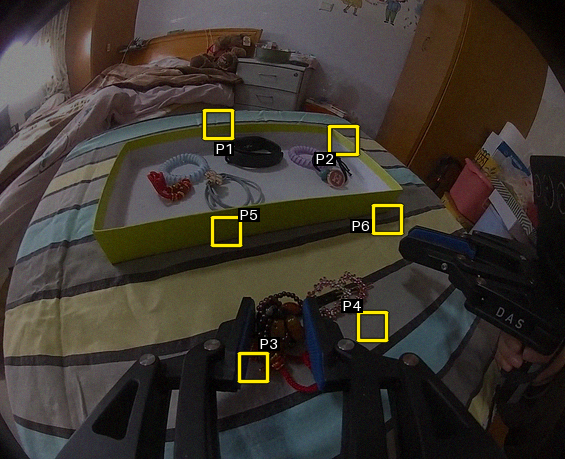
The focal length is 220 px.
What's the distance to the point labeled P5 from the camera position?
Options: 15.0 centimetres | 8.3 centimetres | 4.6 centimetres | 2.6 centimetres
15.0 centimetres
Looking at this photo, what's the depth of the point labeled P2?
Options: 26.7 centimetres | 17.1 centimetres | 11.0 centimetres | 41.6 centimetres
26.7 centimetres
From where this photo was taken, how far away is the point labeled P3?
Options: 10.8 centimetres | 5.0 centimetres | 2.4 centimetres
10.8 centimetres
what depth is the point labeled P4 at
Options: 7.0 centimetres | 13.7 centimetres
13.7 centimetres
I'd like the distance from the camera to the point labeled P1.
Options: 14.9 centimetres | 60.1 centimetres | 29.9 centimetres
29.9 centimetres
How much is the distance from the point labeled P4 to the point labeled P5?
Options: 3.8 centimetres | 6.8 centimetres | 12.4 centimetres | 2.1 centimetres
12.4 centimetres
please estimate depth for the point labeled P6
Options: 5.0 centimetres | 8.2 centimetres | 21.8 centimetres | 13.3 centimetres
21.8 centimetres
